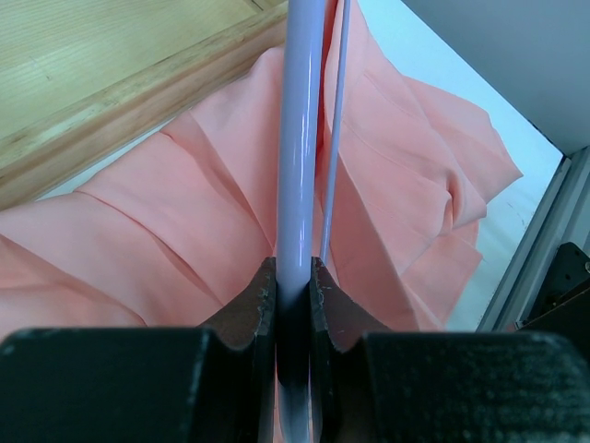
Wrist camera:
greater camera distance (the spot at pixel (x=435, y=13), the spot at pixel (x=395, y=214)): The spot at pixel (x=435, y=13)
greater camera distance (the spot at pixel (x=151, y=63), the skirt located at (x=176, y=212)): The spot at pixel (x=151, y=63)
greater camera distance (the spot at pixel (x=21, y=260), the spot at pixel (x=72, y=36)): The spot at pixel (x=72, y=36)
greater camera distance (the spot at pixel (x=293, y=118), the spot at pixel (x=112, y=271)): The spot at pixel (x=112, y=271)
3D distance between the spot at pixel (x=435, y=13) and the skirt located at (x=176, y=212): 51.1 centimetres
